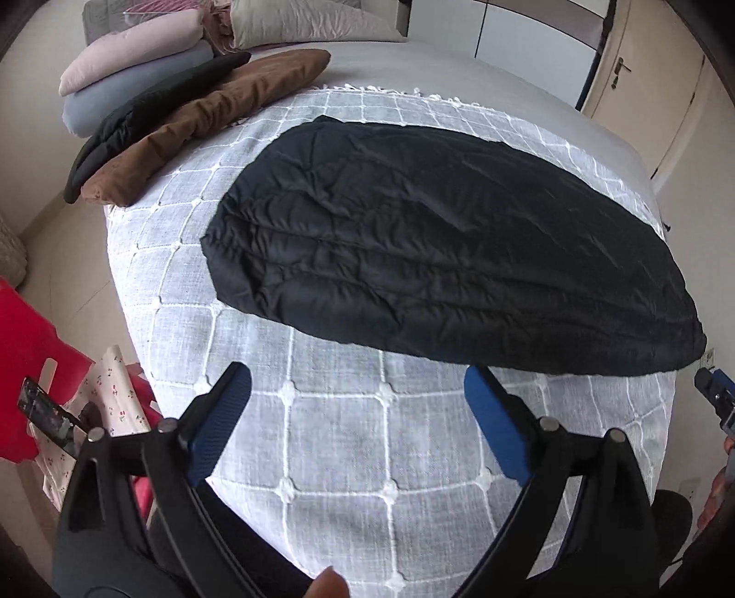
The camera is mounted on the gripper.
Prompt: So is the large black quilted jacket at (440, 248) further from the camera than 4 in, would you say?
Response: Yep

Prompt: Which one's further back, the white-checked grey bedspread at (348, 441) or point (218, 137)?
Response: Point (218, 137)

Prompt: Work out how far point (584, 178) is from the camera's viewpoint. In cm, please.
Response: 42.5 cm

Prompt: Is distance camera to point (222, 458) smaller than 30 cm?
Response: Yep

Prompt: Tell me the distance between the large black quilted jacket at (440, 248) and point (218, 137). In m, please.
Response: 0.409 m

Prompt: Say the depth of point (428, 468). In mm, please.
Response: 174 mm

